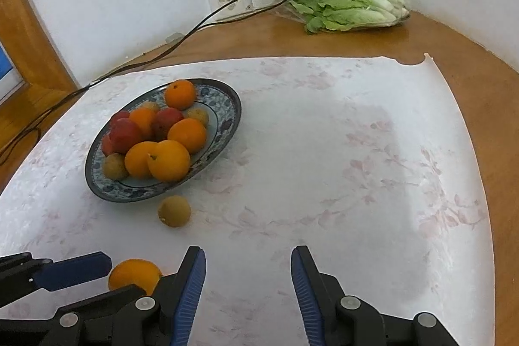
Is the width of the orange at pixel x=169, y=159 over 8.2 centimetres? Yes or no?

no

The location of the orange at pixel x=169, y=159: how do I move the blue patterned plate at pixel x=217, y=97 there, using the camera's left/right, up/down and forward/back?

left 2.6 centimetres; down 7.6 centimetres; back 8.4 centimetres

